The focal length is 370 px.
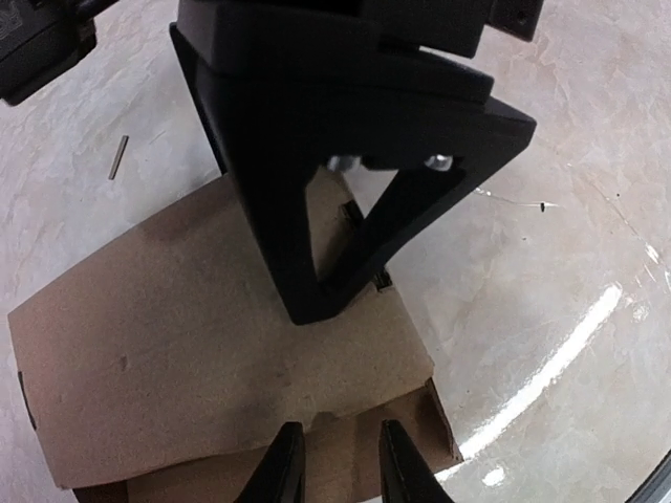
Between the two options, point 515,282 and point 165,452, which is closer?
point 165,452

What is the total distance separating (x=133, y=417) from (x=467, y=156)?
136 mm

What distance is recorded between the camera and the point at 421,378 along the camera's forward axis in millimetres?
106

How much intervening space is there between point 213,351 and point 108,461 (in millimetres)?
72

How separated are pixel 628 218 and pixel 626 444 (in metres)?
0.116

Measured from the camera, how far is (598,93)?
0.163 meters

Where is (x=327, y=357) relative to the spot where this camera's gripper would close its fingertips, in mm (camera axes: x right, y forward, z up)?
(-4, 16, 19)

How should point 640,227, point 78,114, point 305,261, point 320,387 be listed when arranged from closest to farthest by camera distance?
point 305,261, point 320,387, point 640,227, point 78,114

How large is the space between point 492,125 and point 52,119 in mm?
318

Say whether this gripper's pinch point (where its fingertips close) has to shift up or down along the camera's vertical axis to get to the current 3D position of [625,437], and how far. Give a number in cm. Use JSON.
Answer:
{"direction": "down", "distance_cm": 4.2}

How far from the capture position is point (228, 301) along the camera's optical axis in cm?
11.7

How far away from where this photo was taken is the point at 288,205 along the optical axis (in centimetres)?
6.2

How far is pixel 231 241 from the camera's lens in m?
0.121

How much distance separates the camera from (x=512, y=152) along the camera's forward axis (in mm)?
72

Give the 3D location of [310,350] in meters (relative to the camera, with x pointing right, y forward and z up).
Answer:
(-0.008, 0.111, -0.030)

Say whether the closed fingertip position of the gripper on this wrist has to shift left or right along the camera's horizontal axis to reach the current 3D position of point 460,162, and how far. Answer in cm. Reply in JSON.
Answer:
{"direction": "right", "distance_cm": 2.3}

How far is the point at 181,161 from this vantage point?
19.2cm

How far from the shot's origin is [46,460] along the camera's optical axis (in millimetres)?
115

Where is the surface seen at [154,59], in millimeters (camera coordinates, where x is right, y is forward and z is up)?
(-128, 215, 136)

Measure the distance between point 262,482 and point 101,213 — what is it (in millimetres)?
198

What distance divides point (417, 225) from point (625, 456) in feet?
0.562

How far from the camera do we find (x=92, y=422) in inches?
4.53

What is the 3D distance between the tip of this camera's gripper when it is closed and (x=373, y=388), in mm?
19

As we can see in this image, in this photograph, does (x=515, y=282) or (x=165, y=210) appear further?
(x=515, y=282)

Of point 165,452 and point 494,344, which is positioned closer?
point 165,452

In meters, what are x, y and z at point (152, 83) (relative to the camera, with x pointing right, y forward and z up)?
(-0.124, 0.210, 0.114)

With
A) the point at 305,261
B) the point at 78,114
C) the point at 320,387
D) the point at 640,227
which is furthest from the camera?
the point at 78,114
